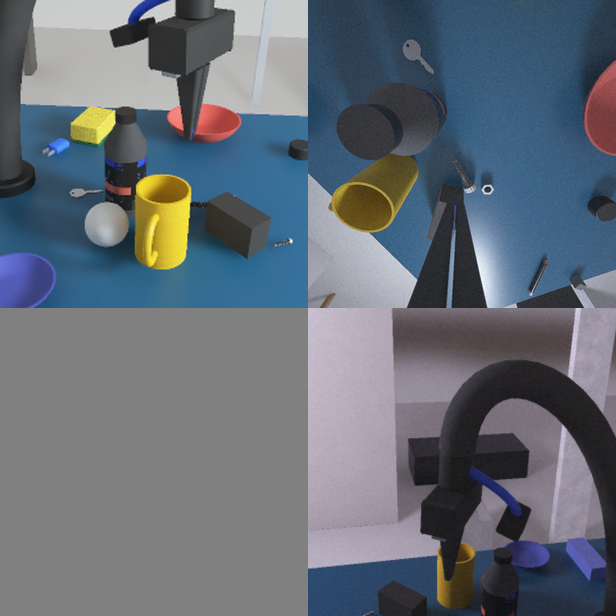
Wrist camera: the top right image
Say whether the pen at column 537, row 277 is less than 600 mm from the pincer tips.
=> Yes.
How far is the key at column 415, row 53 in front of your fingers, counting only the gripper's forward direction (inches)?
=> Around 4.4 in.
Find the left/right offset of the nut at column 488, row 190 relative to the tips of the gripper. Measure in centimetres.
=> 5.4 cm right.
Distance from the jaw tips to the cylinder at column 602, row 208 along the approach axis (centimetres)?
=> Around 10.3 cm.
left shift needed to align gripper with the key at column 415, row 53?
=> Yes.
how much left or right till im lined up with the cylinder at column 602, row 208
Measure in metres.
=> 0.252 m right.
